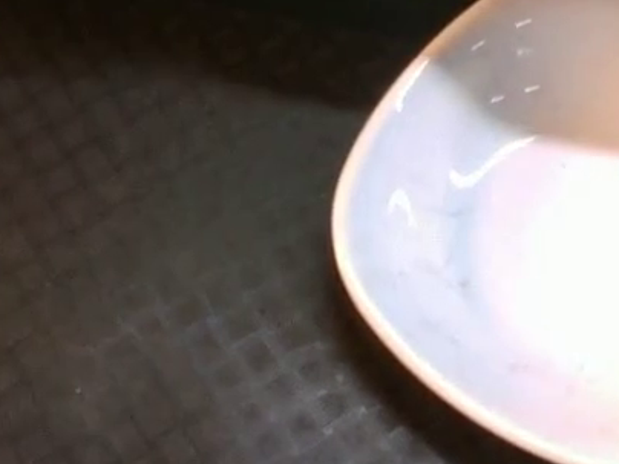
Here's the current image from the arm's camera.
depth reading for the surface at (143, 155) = 39.1 cm
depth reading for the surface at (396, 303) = 35.1 cm
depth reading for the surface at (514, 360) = 35.8 cm
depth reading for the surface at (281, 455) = 36.1 cm
